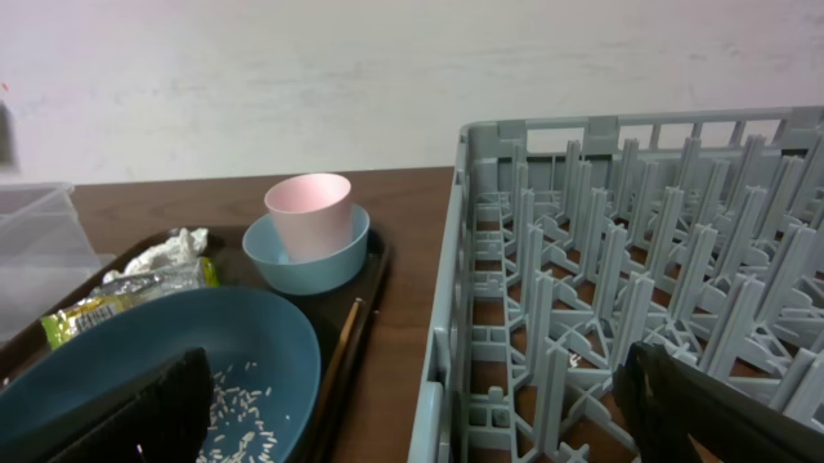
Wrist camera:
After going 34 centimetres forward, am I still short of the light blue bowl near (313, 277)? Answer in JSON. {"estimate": false}
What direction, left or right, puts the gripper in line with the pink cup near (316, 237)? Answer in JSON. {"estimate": "left"}
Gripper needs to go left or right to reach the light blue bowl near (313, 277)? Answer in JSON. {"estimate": "left"}
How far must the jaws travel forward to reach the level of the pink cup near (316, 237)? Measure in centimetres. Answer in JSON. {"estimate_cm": 24.8}
